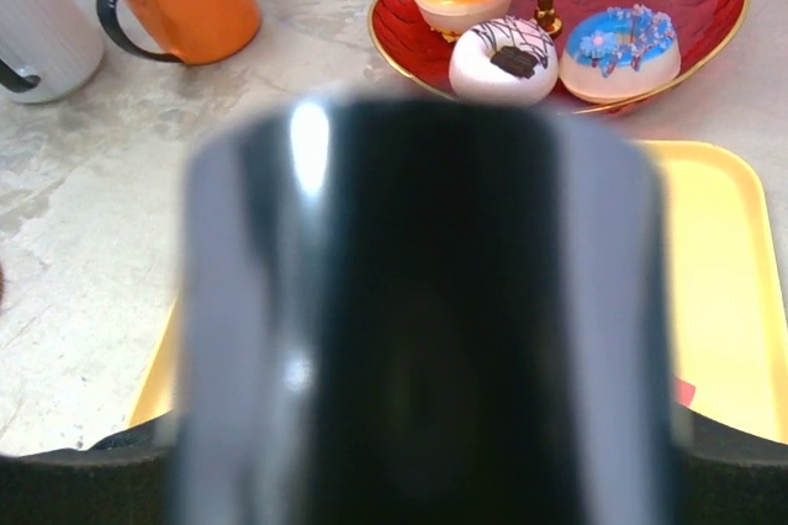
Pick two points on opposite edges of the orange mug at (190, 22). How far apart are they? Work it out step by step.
True span ≈ 11.2 cm
Endpoints: (100, 22), (260, 22)
Span in the image = 260 - 100 = 160 px
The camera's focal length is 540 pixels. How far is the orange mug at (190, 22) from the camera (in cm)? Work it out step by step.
Distance = focal length × true span / span in the image = 540 × 11.2 / 160 = 37.8 cm
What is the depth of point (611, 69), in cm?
30.2
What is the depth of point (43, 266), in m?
0.332
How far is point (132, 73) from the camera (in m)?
0.414
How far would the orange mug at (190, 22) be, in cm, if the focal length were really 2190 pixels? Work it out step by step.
Distance = focal length × true span / span in the image = 2190 × 11.2 / 160 = 153.3 cm
